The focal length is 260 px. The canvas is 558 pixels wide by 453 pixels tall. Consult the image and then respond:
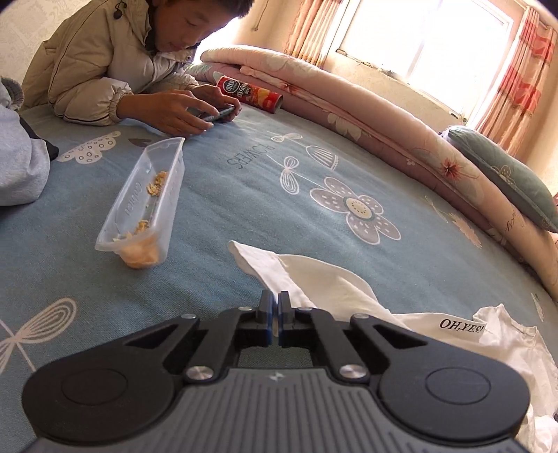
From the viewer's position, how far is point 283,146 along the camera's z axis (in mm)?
532

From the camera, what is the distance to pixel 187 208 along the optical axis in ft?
0.955

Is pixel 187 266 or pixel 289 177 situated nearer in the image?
pixel 187 266

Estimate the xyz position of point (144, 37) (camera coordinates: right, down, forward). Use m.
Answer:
(-0.256, -0.384, 0.343)

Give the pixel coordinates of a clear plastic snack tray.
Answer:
(143, 206)

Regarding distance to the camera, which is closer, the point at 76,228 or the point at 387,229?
the point at 76,228

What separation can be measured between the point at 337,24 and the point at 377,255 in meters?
2.392

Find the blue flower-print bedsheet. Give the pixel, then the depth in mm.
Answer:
(244,195), 345 mm

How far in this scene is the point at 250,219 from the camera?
0.315 m

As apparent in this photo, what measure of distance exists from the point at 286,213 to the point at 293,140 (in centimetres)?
30.5

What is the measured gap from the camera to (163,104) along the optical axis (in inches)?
14.78

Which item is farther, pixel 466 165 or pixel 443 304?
pixel 466 165

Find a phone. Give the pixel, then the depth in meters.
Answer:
(218,113), 0.454 meters

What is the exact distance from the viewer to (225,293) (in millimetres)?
227

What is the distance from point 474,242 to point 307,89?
73.6 centimetres

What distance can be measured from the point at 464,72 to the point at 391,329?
2.768 meters

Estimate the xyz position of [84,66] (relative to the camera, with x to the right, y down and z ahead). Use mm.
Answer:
(-357, -315, 305)

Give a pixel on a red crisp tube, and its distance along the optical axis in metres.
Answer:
(249, 94), 0.707 metres

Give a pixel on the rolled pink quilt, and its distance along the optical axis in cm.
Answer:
[384, 118], 74.0 cm

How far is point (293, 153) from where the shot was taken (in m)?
0.519

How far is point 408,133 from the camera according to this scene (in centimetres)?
72.4

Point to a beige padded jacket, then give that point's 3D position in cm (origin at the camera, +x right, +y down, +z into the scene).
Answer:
(101, 63), at (-33.5, -33.0, 32.8)

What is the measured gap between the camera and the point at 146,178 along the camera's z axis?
28.3cm
